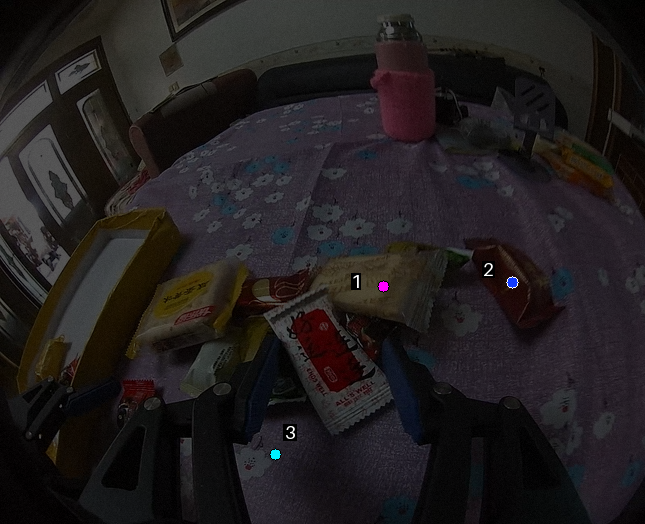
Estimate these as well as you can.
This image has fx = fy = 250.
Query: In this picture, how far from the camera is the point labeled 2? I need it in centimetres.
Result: 11.3 cm
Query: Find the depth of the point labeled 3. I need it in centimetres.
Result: 10.5 cm
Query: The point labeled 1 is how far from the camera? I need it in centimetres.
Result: 11.7 cm
